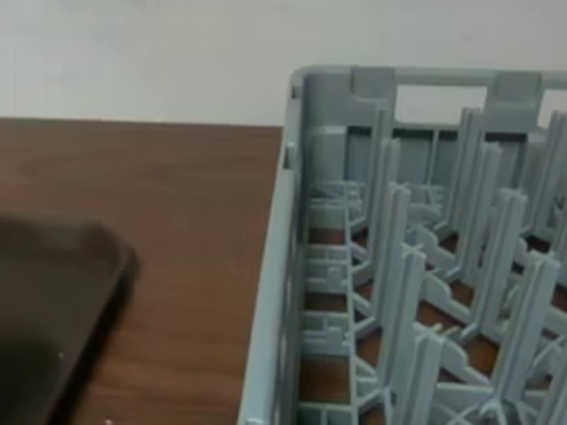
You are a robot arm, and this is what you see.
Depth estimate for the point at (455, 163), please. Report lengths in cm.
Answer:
Around 44 centimeters.
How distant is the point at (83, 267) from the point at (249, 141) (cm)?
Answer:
Around 22 centimeters.
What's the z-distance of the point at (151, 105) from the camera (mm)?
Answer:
Around 595 millimeters.
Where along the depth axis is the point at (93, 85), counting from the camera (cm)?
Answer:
Around 59 centimeters.
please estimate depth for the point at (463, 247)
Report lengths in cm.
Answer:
Around 40 centimeters.
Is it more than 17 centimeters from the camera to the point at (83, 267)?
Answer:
Yes.
